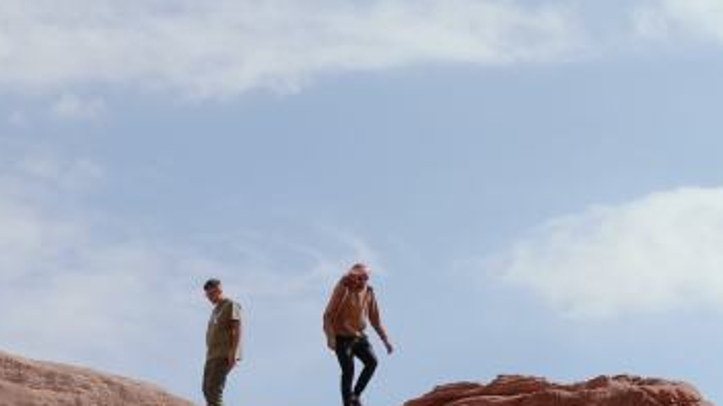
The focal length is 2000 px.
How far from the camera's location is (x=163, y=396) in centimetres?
5253

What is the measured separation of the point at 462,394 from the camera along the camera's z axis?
2990 cm

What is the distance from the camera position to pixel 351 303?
2916cm

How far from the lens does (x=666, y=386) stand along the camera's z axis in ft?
94.8

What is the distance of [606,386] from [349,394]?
12.3ft

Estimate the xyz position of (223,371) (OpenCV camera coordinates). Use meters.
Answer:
(-2.09, 2.56, 30.24)

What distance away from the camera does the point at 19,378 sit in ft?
165

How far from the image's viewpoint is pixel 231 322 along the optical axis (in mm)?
30097

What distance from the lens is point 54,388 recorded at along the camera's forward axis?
50.8 m

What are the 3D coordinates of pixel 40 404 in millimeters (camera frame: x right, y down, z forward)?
(-8027, 5043, 49868)

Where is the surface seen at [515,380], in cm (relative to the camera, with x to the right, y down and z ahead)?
(227, 261, 2947)

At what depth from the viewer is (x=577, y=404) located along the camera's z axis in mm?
28623

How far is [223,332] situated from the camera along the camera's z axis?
30.2 metres
